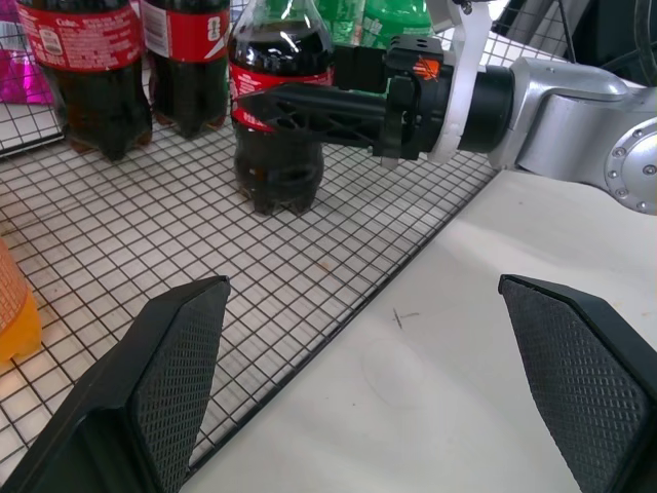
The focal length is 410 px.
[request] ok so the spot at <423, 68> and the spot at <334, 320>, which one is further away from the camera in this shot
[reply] spot at <334, 320>
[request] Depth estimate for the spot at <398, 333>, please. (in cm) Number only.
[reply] 22.7
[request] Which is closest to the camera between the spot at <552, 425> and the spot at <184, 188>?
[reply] spot at <552, 425>
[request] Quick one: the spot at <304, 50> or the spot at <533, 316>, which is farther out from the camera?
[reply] spot at <304, 50>
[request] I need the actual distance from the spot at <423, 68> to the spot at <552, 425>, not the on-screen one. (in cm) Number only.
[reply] 16.3
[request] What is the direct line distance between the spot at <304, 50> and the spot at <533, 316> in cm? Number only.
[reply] 17.3
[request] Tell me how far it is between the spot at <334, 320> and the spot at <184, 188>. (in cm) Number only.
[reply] 14.7
